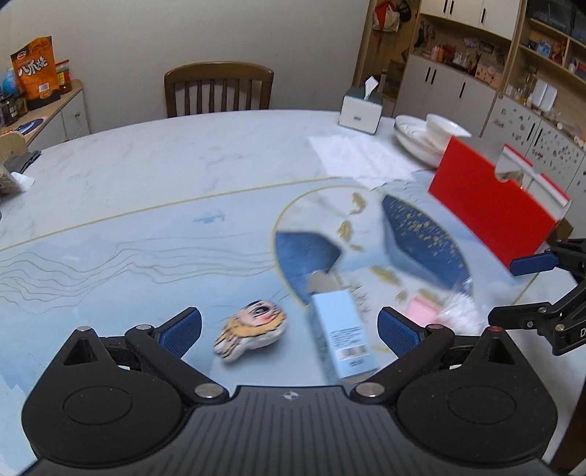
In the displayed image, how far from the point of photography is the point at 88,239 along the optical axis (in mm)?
249

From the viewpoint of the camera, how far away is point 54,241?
9.37 inches

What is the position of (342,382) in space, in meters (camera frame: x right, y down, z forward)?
(0.035, 0.092, 0.164)

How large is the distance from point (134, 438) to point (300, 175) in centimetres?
37.7

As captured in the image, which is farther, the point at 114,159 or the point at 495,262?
the point at 114,159

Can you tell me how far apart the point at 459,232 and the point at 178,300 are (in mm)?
375

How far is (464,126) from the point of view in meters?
1.75

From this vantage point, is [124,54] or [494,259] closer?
[494,259]

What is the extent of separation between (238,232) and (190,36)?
1.02m

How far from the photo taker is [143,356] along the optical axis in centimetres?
6.9

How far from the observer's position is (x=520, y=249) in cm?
28.1

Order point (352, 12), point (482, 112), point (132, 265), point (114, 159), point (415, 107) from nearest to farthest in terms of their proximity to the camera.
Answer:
point (132, 265), point (114, 159), point (352, 12), point (482, 112), point (415, 107)

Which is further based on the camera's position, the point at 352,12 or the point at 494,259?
the point at 352,12

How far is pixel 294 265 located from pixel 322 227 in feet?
0.23

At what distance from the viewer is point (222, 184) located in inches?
13.67

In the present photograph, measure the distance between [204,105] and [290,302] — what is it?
3.647 feet

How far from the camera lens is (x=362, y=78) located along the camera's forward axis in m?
2.70

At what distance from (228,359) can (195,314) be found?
6.0 cm

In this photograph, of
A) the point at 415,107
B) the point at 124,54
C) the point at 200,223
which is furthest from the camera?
the point at 415,107

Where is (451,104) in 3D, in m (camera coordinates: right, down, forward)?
(1.356, -1.170, 1.789)

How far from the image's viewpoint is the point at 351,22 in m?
0.99

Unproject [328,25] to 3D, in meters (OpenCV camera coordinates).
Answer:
(0.179, -1.023, 0.971)

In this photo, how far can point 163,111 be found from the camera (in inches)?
39.23
